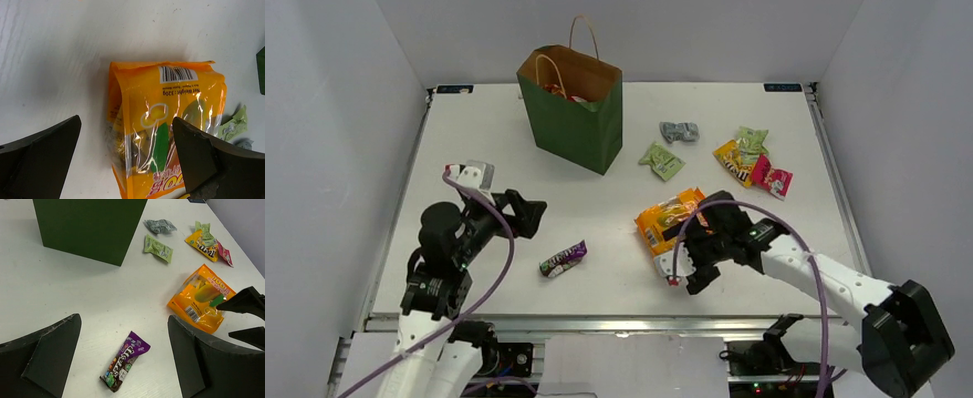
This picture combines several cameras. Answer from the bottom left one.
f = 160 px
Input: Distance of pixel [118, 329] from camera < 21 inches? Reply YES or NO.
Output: YES
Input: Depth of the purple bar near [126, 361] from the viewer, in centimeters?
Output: 34.3 centimeters
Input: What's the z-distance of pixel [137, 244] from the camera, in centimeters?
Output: 52.3 centimeters
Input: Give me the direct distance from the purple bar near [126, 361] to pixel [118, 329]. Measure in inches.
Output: 2.9 inches
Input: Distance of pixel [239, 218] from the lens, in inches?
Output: 28.8 inches
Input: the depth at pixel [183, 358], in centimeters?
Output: 10.6 centimeters
